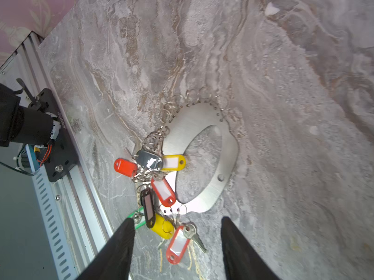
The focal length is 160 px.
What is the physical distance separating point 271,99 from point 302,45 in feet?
0.26

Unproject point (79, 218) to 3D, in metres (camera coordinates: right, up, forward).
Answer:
(-0.189, -0.129, 0.268)

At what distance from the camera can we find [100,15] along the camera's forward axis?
13.33 inches

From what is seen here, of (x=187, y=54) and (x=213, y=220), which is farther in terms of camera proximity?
(x=187, y=54)

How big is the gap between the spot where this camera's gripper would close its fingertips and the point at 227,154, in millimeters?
142

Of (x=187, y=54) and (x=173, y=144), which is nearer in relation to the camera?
(x=173, y=144)

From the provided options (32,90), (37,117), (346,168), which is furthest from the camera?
(32,90)

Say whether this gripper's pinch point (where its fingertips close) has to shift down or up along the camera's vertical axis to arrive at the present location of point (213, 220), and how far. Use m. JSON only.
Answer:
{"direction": "down", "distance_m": 0.052}

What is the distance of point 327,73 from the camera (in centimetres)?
20.9

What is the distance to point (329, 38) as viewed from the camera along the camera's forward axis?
0.21m

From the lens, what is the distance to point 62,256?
26.3cm

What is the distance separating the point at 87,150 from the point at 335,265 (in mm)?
375

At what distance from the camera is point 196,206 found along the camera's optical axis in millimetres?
220

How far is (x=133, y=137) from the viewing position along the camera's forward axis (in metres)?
0.27

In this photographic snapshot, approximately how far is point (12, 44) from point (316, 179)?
2.393ft

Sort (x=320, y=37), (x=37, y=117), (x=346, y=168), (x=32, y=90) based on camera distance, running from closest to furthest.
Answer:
1. (x=346, y=168)
2. (x=320, y=37)
3. (x=37, y=117)
4. (x=32, y=90)

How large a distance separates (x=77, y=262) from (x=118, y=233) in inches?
10.81

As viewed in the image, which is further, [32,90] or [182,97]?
[32,90]

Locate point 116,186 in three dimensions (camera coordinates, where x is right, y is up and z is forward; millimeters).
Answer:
(-120, -73, 260)

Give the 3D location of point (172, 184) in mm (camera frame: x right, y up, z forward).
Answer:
(-21, -62, 236)

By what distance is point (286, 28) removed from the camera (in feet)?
0.76

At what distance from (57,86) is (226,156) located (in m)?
0.39

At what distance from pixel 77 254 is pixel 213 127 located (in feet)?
0.98

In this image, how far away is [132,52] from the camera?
29.6 cm

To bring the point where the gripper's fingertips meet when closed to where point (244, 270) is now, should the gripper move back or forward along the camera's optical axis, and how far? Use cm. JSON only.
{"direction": "back", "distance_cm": 3.0}

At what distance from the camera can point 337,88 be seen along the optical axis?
0.668 ft

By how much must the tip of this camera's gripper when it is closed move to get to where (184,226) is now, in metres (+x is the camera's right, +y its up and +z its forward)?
(0.003, -0.063, 0.125)
